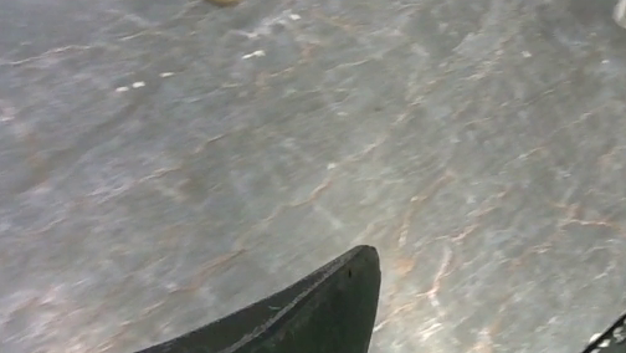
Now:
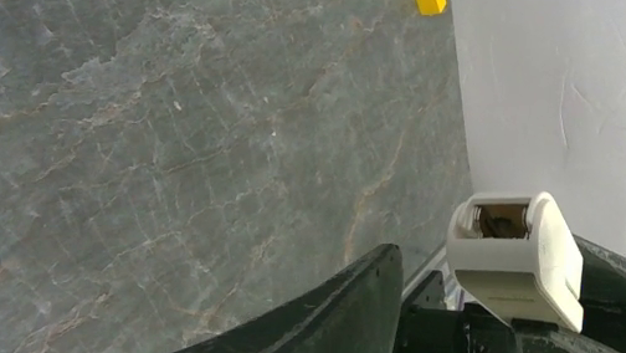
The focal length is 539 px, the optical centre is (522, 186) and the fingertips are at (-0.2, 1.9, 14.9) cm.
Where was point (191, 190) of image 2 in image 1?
[546, 115]
